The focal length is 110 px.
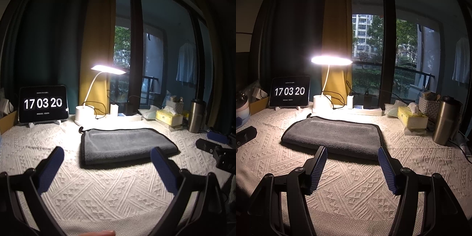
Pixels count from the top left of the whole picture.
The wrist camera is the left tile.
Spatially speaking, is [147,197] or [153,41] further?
[153,41]

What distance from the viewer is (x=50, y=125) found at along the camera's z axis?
0.420 m

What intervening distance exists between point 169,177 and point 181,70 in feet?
7.188

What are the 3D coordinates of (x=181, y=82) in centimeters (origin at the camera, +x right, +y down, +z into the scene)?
(124.9, -68.2, 185.7)

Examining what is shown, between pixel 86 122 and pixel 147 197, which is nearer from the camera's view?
pixel 147 197

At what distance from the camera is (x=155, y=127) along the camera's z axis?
1.732 feet

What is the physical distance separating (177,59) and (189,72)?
0.507 metres

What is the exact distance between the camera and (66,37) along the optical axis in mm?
399

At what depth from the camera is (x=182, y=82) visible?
5.942 ft

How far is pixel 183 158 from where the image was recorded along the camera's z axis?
29.2 cm

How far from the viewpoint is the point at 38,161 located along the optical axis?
0.214m

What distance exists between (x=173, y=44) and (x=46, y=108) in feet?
8.407

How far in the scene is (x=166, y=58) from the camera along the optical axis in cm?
207.2

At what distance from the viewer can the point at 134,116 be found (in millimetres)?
601

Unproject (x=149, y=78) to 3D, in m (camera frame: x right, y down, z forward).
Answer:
(0.711, -0.872, 2.325)

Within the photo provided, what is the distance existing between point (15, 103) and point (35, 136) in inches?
9.82

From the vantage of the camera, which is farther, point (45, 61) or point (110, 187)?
point (45, 61)
